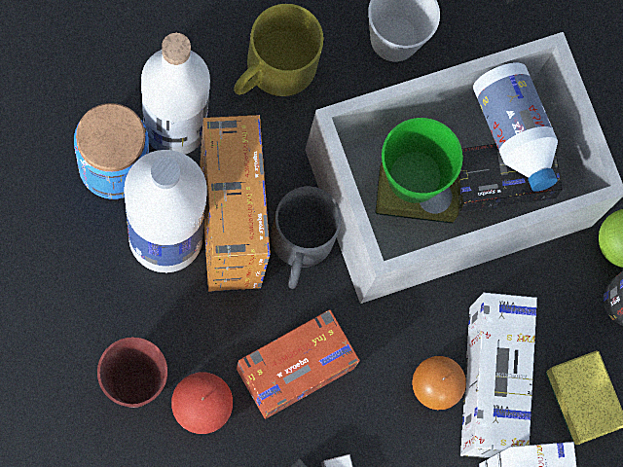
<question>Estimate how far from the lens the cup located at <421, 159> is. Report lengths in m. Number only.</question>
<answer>2.09</answer>
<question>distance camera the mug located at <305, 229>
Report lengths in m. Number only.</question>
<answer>2.15</answer>
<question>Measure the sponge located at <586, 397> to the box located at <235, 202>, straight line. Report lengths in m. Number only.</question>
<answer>0.49</answer>
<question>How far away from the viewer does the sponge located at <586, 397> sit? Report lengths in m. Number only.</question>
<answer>2.10</answer>
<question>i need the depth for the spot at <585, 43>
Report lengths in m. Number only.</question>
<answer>2.23</answer>
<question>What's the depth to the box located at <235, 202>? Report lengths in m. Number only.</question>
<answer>1.94</answer>
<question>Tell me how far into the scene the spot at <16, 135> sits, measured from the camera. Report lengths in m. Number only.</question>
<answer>2.15</answer>
